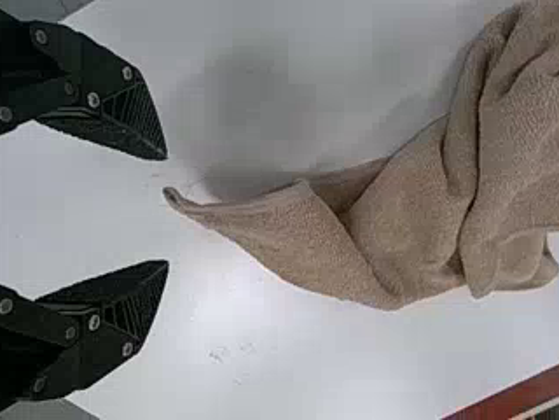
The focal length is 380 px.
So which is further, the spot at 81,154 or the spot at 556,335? The spot at 556,335
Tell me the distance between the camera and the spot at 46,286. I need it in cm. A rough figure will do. 29 cm
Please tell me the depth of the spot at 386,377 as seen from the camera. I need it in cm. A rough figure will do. 44 cm
